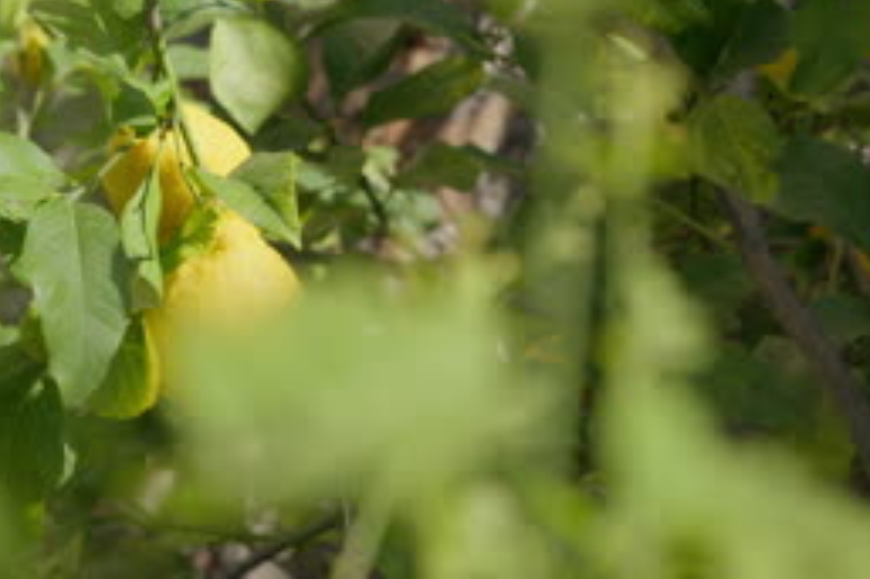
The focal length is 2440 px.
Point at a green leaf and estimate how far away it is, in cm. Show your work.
Pixel: (76, 292)
Endpoints: (69, 201), (86, 397)
Apparent size = √((86 − 69)² + (397 − 201)²) = 197 px
True size ≈ 9.5 cm
Depth = focal length × true size / apparent size = 2440 × 9.5 / 197 = 117.7 cm
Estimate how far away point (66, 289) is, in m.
1.18
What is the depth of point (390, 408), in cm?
68.0
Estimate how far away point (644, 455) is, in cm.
70.3
